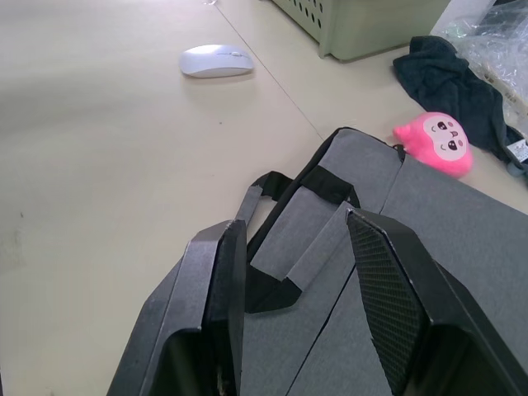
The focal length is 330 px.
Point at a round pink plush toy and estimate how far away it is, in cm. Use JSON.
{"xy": [435, 139], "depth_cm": 40.8}
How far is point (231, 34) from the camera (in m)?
0.550
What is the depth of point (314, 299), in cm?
26.4
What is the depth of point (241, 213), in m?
0.353
